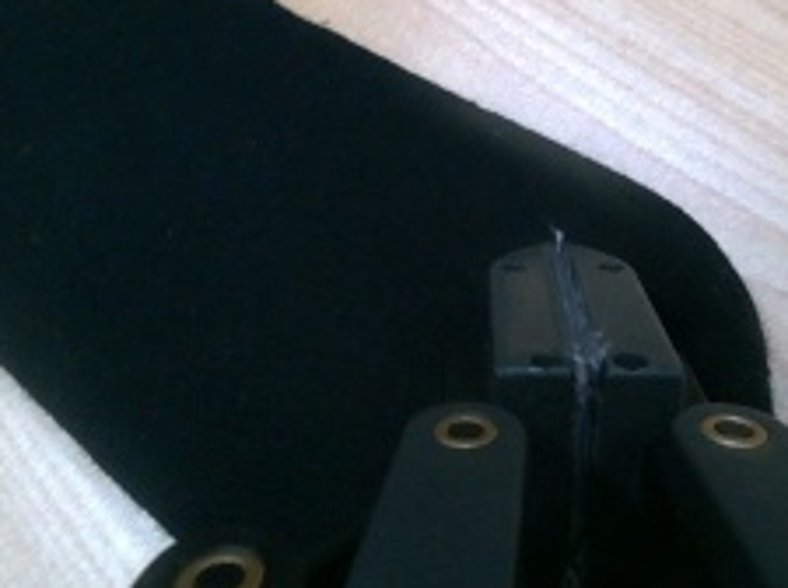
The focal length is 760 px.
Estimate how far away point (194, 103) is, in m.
0.127
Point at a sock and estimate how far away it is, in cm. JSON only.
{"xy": [197, 208], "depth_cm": 11.4}
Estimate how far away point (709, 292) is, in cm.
9.8
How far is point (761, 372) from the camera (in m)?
0.102
